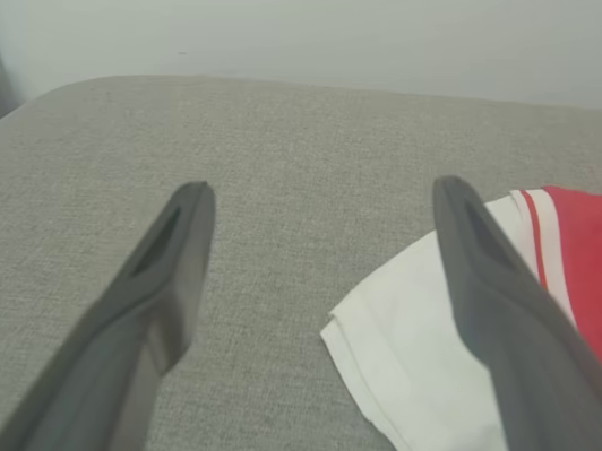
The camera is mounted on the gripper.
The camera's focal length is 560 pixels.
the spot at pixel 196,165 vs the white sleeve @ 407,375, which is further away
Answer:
the spot at pixel 196,165
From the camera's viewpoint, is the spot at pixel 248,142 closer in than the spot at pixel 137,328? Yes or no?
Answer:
no
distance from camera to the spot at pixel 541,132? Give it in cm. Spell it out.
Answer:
forty centimetres
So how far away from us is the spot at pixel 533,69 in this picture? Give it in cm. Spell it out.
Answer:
sixty-two centimetres
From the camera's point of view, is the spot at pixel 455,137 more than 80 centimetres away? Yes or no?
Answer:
no
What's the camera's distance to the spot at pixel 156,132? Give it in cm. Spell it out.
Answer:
forty-one centimetres
